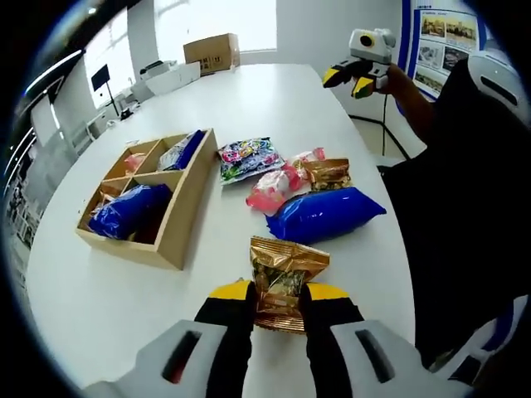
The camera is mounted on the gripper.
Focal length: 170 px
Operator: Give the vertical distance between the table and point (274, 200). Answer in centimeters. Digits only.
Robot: 2.0
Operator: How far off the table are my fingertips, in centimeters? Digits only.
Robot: 3.0
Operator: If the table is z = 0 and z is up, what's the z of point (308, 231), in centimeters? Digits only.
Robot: 3.0
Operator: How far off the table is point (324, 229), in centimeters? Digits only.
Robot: 2.9
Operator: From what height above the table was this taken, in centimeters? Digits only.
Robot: 15.8
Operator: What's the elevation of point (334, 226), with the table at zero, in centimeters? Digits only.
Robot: 2.8
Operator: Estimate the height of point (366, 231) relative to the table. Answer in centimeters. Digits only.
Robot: 0.0
